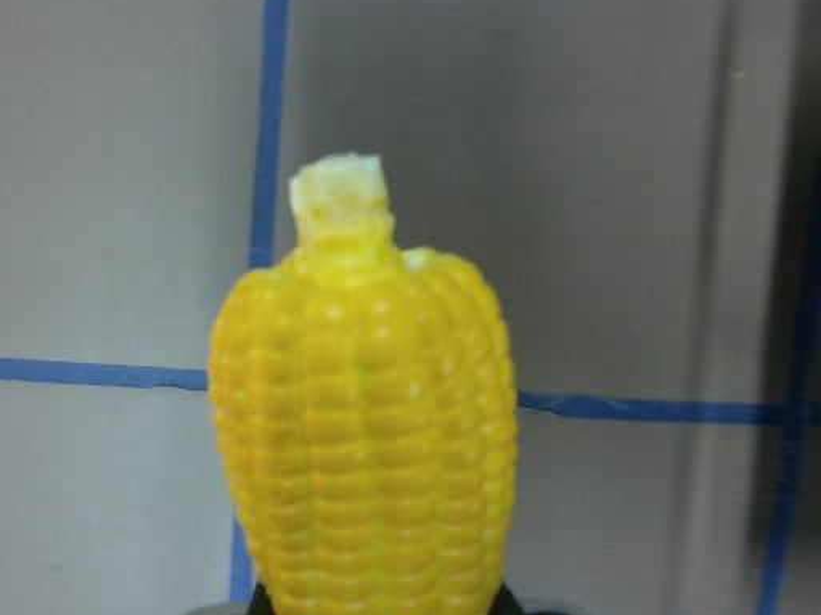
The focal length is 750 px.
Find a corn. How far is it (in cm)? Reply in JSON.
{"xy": [362, 370], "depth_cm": 11.7}
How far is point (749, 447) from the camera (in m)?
0.346
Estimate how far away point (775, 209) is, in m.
0.328
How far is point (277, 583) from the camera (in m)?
0.126
